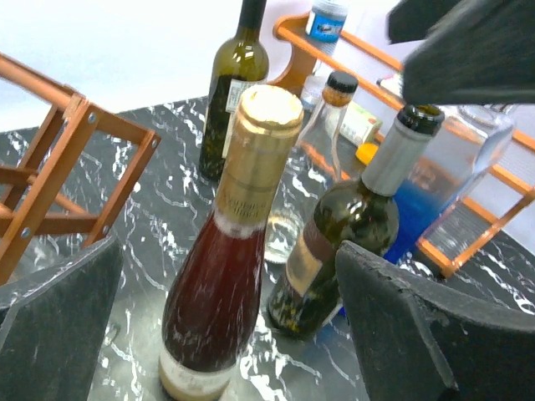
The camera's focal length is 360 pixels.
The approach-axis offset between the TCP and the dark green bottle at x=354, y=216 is 97mm.
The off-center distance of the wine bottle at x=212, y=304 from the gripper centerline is 10mm left.
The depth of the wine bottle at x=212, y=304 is 229mm.
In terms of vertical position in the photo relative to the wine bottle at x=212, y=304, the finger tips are further up.
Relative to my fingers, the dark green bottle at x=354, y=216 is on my right.
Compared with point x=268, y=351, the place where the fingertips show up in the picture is higher.
